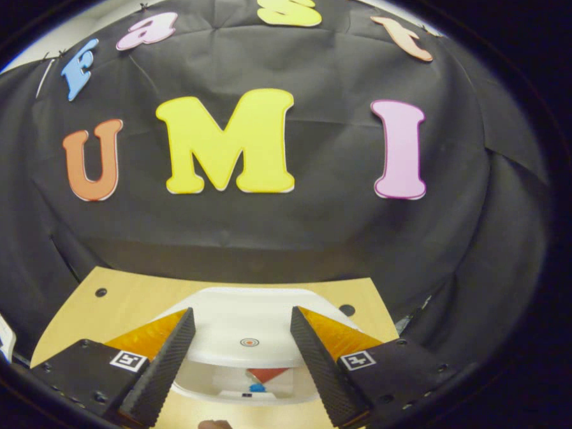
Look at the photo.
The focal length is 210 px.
Estimate the real-world distance between point x=235, y=220 and point x=180, y=199.
A) 104 millimeters
B) 171 millimeters
-> B) 171 millimeters
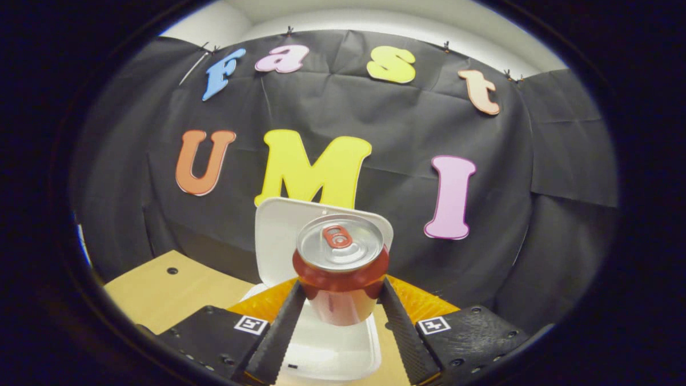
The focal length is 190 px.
Estimate the real-world distance between point x=221, y=123 and the lid at x=277, y=238.
A) 393 millimeters
B) 1021 millimeters
C) 634 millimeters
-> C) 634 millimeters
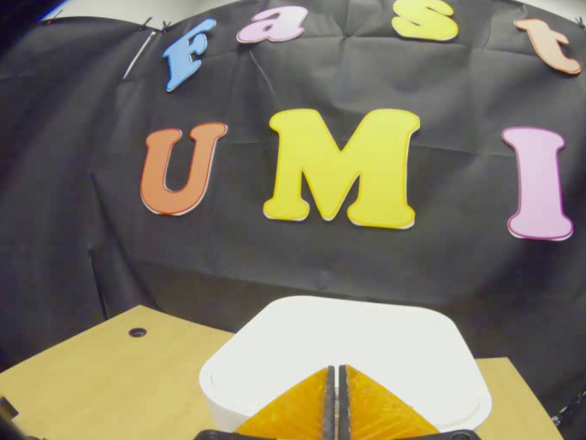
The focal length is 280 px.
Estimate the real-world distance between the bin lid at x=346, y=341 and point x=454, y=303.
A) 402 millimeters
B) 104 millimeters
C) 164 millimeters
D) 256 millimeters
-> A) 402 millimeters
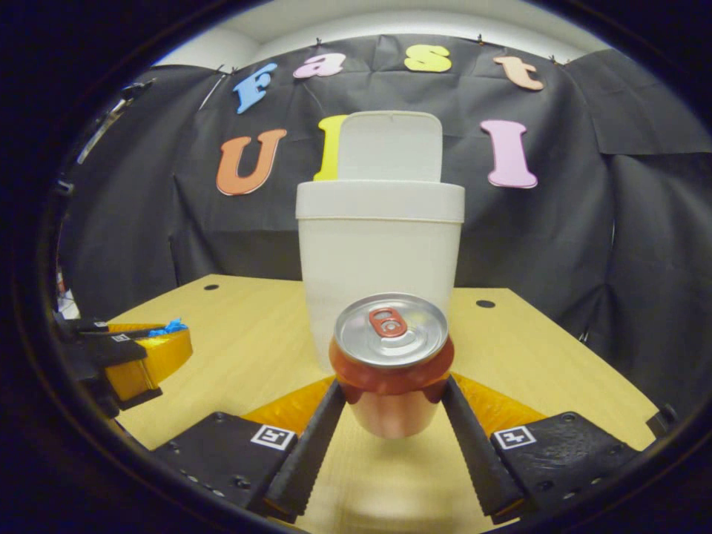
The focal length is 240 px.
Estimate the real-world distance between point x=256, y=236 and the can at x=391, y=337.
A) 1534 millimeters
B) 822 millimeters
-> B) 822 millimeters
